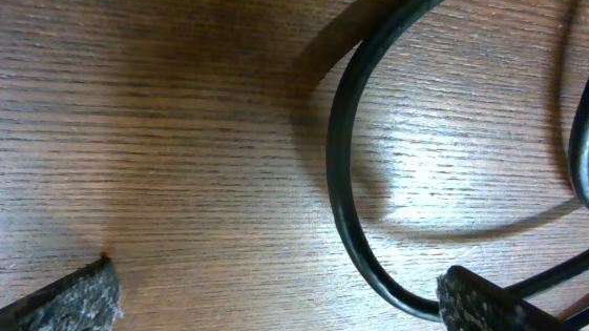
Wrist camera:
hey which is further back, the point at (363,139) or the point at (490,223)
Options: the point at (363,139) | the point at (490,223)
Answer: the point at (490,223)
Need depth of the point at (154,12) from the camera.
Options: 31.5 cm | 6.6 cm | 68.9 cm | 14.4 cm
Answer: 6.6 cm
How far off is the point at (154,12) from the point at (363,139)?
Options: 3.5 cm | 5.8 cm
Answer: 5.8 cm
